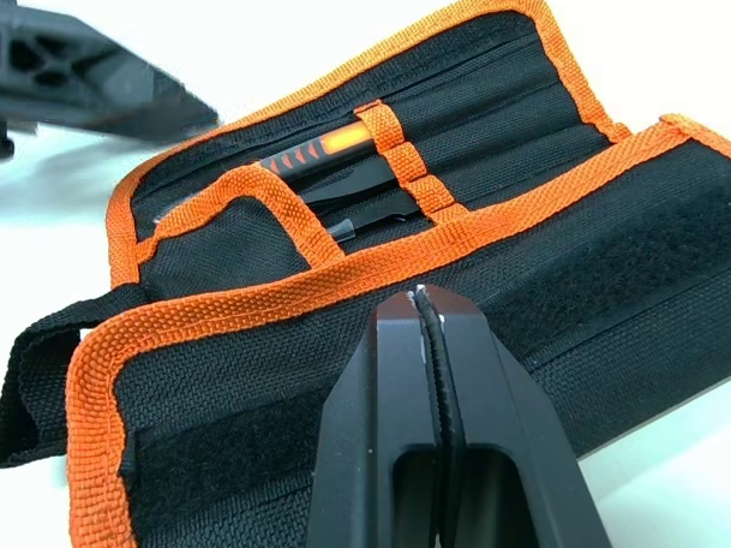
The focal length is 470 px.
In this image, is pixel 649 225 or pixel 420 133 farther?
pixel 420 133

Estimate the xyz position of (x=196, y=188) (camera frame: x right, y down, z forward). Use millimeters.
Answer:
(-55, -28, 154)

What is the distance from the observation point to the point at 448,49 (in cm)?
16.3

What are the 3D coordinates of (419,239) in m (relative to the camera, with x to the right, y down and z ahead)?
(0.013, -0.008, 0.112)

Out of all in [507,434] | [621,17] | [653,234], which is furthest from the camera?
[621,17]

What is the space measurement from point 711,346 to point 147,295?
127 millimetres

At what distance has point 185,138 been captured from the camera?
0.18 metres

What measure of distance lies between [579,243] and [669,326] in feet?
0.08

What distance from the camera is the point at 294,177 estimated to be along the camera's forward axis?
5.77 inches

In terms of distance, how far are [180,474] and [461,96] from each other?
0.437 ft

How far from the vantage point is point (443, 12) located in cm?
16.7

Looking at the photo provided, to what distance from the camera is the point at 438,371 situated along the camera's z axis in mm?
64

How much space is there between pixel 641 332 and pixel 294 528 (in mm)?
75

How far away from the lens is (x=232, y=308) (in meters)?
0.10

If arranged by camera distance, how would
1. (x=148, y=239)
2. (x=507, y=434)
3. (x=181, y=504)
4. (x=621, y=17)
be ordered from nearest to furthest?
(x=507, y=434)
(x=181, y=504)
(x=148, y=239)
(x=621, y=17)

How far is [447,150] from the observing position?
0.480 ft

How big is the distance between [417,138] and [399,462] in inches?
4.63

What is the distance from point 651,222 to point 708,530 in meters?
0.06

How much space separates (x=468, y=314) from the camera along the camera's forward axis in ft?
0.24

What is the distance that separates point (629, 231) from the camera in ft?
0.34

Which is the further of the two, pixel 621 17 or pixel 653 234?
pixel 621 17

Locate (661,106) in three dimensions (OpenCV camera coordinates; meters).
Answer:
(0.096, -0.054, 0.149)

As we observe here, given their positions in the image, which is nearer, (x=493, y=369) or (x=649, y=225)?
(x=493, y=369)
